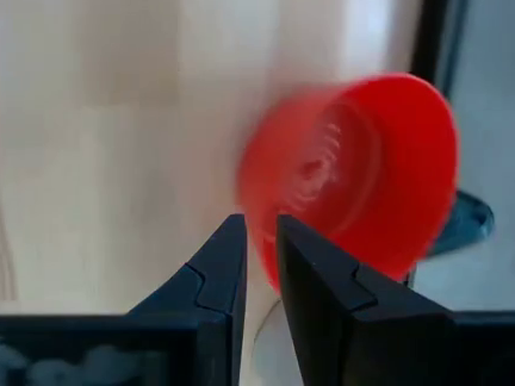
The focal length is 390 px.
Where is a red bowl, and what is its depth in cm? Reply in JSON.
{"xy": [354, 178], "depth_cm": 22.9}
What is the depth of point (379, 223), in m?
0.225
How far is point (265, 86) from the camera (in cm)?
19.1
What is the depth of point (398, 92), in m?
0.179
